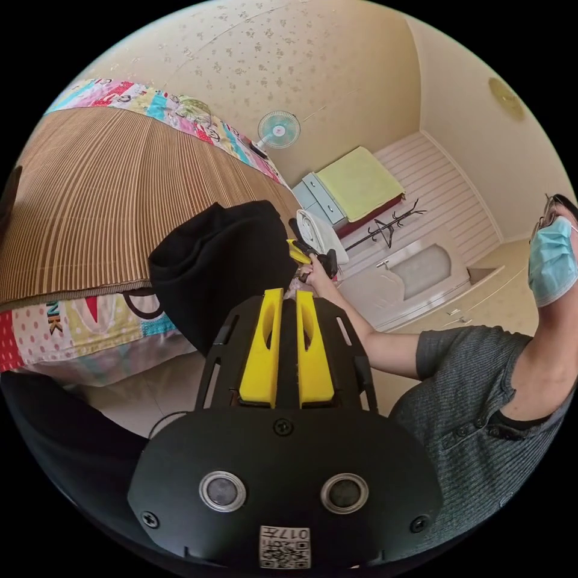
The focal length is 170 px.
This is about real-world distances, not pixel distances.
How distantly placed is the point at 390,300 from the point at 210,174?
2.71 metres

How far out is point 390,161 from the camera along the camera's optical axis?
2.14m

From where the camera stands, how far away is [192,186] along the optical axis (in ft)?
1.35

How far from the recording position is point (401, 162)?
206.6 cm

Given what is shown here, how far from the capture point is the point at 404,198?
2113mm

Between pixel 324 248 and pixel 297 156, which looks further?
pixel 297 156

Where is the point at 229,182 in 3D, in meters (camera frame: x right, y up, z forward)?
(-0.275, 0.491, 0.620)

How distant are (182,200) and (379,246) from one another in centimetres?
268.6

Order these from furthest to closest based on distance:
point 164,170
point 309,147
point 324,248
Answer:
point 309,147 > point 324,248 > point 164,170

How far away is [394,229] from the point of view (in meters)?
2.27

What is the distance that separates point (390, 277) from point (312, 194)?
1756 millimetres

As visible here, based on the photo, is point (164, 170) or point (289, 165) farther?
point (289, 165)

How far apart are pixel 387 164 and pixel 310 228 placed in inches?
109.21

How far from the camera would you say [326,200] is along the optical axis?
2262mm

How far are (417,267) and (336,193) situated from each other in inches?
66.63

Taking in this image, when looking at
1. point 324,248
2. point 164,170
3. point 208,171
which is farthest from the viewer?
point 324,248

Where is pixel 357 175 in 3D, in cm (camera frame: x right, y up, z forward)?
(100.7, 183.4, 211.8)

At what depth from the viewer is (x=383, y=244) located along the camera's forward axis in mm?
2376

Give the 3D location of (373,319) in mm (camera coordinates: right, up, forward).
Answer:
(1298, -390, 2523)

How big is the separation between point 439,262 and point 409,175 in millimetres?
1558

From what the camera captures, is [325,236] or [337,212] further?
[337,212]

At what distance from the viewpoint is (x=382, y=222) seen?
2.27 metres

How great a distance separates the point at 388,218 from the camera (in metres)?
2.27
